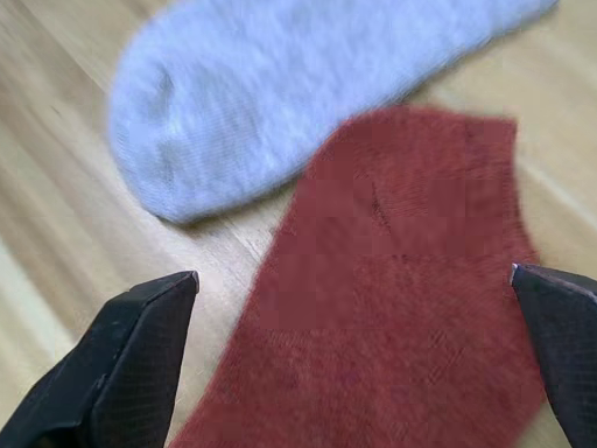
[request] Is it pixel [429, 145] or the rust-red sock @ [386, 352] that's closer to the camera?
[reply] rust-red sock @ [386, 352]
[request] does pixel [526, 78] sit further than 30 centimetres away from the lens
[reply] no
[request] How far back from the lens is pixel [317, 251] (cm)? Digits only.
[reply] 12.0
[request] Find out if pixel [280, 160] is farther than 30 centimetres from the camera
[reply] no
